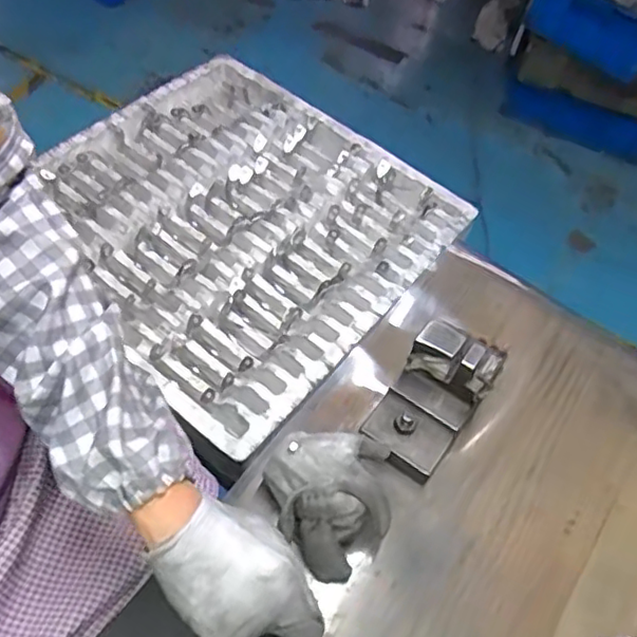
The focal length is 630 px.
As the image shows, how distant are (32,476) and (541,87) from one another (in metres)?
2.007

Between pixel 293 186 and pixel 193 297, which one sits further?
pixel 293 186

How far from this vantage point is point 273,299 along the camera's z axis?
0.886 m

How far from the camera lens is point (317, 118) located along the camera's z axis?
1.037m

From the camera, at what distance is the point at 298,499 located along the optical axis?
1.366 feet

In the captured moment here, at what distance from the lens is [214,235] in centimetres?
91.4

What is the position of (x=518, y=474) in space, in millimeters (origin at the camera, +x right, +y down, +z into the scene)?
(155, 121, 491)

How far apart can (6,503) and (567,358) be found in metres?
0.472

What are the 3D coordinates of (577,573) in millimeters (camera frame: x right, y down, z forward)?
(187, 184, 458)

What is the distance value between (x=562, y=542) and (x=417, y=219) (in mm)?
593

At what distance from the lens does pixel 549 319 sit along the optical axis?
0.581 m

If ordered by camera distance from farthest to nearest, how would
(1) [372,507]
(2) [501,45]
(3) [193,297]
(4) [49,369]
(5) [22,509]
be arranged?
(2) [501,45] > (3) [193,297] > (5) [22,509] > (1) [372,507] > (4) [49,369]

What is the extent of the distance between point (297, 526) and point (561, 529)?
0.663 ft

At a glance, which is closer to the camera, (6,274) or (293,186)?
(6,274)

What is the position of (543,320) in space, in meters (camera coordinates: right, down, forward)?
(0.205, 0.002, 0.578)

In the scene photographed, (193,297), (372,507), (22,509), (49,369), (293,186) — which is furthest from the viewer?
(293,186)

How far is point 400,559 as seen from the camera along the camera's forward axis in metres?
0.444

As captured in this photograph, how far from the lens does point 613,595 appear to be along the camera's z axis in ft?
1.483

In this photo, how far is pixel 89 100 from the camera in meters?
1.873

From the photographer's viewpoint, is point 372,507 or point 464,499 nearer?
point 372,507

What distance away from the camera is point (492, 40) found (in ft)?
7.825

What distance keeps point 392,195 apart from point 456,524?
0.643 m

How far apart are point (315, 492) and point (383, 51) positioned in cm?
213.0
